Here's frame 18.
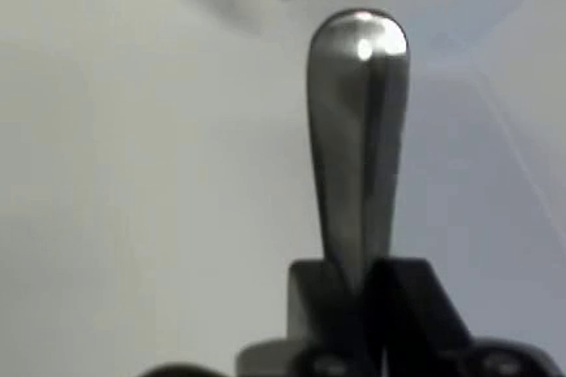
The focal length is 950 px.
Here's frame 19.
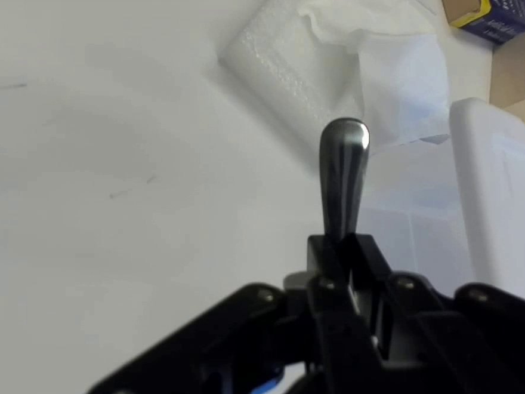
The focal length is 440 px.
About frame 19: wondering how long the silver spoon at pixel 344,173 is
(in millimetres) 48
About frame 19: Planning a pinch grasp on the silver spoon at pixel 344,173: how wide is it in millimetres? 17
